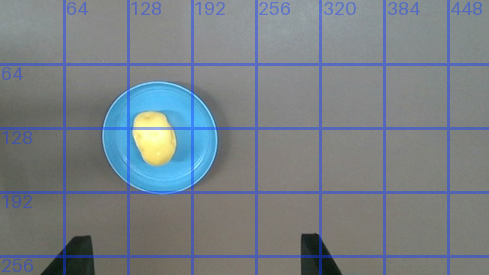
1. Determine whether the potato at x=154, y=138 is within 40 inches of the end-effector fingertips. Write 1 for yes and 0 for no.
1
